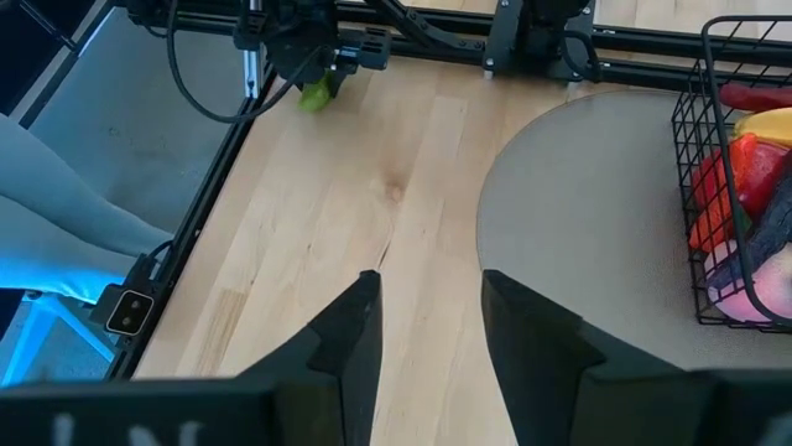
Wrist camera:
Q: If the gripper were to line up with the dark purple eggplant, would it shift left or right?
1) left 2) right
A: 2) right
Q: How far is the dark purple eggplant in front of your fingers, counting only the gripper's forward direction?
1) 383 mm 2) 194 mm 3) 98 mm
A: 2) 194 mm
